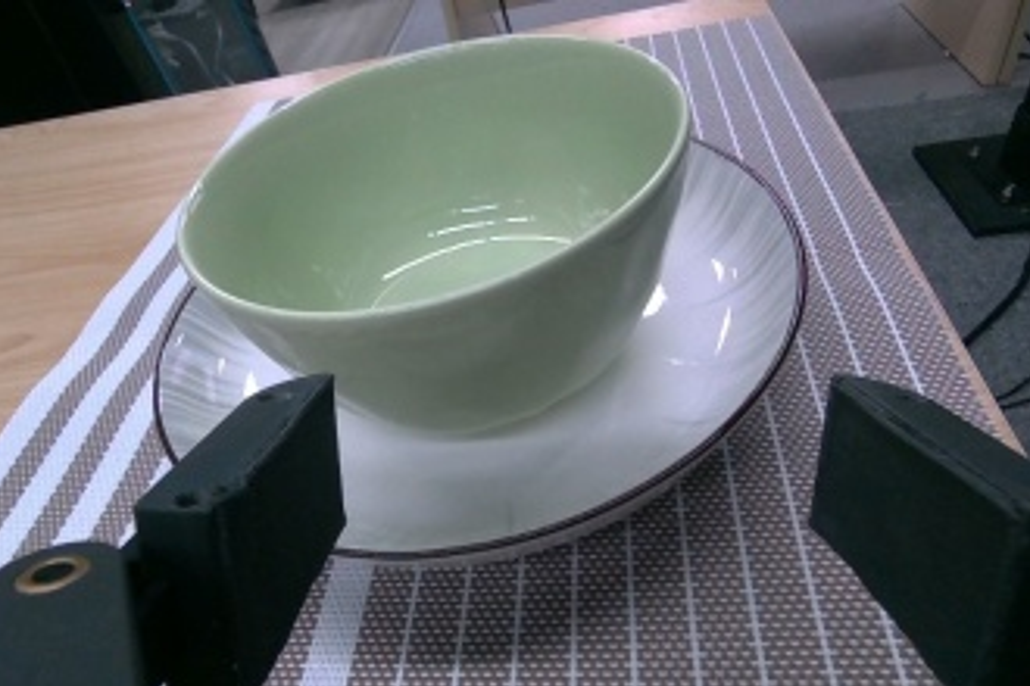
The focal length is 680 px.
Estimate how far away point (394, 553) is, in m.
0.133
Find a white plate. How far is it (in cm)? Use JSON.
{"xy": [482, 497], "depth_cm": 16.7}
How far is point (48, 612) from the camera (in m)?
0.056
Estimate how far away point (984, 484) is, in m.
0.066
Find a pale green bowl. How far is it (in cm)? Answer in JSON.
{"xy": [426, 226], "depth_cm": 22.0}
